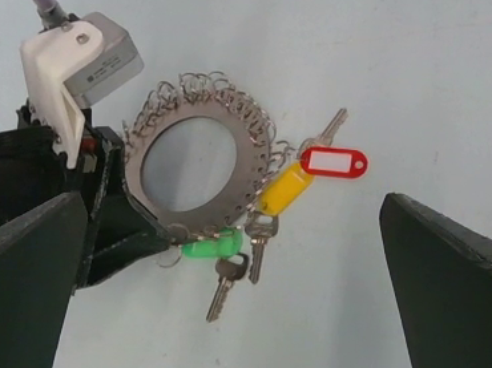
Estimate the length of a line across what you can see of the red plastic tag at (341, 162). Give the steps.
Physical span ≈ 4.8 cm
Edge pixels: (300, 159), (367, 165)
Span in pixels = √((367 − 300)² + (165 − 159)²) = 67 px
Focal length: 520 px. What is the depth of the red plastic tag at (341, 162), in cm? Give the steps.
Distance = focal length × physical span ÷ span in pixels = 520 × 4.8 ÷ 67 = 37.3 cm
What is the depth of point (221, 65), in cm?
46.1
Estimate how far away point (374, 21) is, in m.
0.420
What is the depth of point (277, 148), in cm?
40.2
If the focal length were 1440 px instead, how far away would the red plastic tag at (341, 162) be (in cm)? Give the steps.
Distance = focal length × physical span ÷ span in pixels = 1440 × 4.8 ÷ 67 = 103.2 cm
